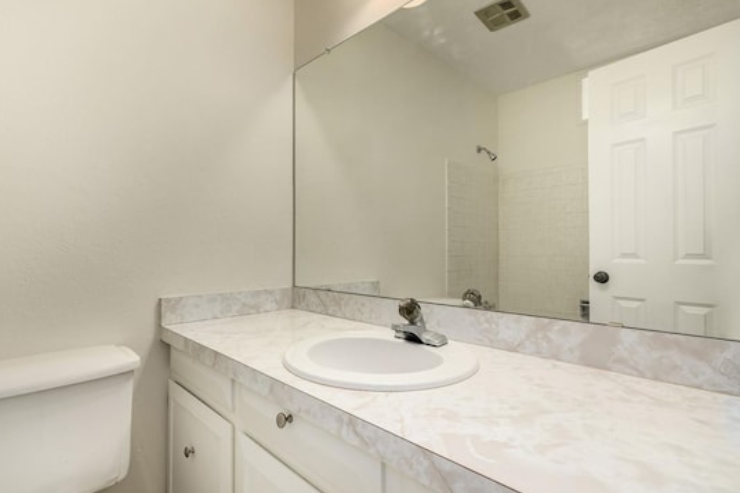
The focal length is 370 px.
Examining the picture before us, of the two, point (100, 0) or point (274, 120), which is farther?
point (274, 120)

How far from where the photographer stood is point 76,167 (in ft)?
3.61

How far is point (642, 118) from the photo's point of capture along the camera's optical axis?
88cm

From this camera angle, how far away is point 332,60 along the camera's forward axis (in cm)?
161

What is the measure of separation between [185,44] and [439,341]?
138 centimetres

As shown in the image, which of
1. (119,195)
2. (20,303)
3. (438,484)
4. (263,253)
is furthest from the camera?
(263,253)

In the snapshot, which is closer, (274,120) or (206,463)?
(206,463)

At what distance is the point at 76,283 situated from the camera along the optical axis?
109 centimetres

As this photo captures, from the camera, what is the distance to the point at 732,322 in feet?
2.54

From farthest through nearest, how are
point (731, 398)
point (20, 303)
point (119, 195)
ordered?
point (119, 195) → point (20, 303) → point (731, 398)

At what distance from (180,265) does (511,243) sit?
3.69 ft

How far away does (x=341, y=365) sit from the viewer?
114cm

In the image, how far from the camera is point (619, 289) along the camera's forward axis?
91cm

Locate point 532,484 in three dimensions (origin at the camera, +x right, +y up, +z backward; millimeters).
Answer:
(189, -280, -454)

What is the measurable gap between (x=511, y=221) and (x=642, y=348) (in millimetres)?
425

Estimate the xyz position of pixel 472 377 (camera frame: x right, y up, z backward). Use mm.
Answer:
(219, -284, -826)

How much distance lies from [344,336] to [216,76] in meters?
1.12

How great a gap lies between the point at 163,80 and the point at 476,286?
1.29 metres

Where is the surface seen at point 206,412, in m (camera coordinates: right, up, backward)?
(-0.48, -0.48, -1.05)

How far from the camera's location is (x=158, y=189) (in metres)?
1.27

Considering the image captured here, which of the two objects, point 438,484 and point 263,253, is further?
point 263,253

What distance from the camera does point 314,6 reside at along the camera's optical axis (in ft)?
5.37

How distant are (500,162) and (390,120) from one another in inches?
20.9
